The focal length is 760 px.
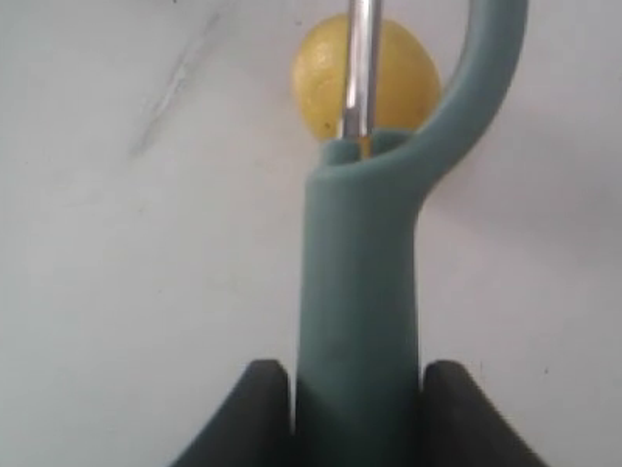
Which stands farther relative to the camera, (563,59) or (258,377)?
(563,59)

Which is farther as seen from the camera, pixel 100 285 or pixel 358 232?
pixel 100 285

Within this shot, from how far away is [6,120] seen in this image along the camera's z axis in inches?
14.34

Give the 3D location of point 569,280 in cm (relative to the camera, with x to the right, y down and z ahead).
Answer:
(11.0, 2.0, 32.0)

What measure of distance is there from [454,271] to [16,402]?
19.3cm

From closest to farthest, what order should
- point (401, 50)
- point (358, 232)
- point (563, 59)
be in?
1. point (358, 232)
2. point (401, 50)
3. point (563, 59)

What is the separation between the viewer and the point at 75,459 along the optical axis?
322 millimetres

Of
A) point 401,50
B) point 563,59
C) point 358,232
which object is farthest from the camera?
point 563,59

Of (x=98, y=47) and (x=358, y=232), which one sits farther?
(x=98, y=47)

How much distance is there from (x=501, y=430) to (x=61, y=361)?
0.905 feet

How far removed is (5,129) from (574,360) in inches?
10.75

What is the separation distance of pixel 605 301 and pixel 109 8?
0.869 ft

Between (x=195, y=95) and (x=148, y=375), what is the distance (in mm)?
128

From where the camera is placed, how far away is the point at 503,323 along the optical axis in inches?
12.55

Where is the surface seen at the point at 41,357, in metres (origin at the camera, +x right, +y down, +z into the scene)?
(-0.114, 0.053, 0.335)

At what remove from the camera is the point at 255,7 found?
1.206 feet

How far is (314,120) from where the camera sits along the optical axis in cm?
31.7

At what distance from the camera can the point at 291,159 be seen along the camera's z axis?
0.346 metres

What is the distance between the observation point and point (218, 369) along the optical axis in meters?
0.326

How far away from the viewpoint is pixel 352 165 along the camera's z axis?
115 mm

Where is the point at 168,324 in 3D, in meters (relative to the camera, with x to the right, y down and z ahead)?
(-0.061, 0.039, 0.333)

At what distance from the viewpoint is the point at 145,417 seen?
12.74 inches

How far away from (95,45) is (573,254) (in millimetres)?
239
